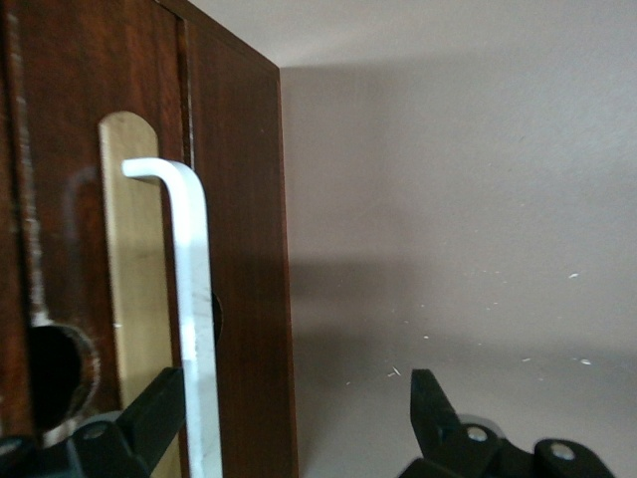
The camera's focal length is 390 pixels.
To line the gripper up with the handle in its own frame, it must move 8.6 centimetres up.
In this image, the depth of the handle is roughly 15.1 centimetres.
